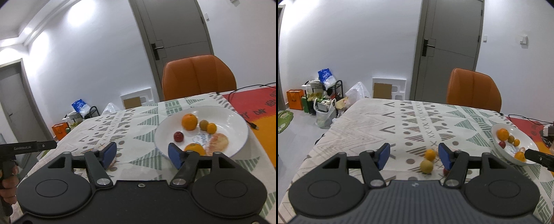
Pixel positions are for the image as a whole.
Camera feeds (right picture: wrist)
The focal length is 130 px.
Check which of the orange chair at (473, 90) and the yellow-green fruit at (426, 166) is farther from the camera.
The orange chair
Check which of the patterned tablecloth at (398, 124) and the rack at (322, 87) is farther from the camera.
The rack
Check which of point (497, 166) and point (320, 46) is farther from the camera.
Point (320, 46)
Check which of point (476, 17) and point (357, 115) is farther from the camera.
Point (476, 17)
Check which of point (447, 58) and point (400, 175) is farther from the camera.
Point (447, 58)
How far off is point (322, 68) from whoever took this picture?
145.5 cm
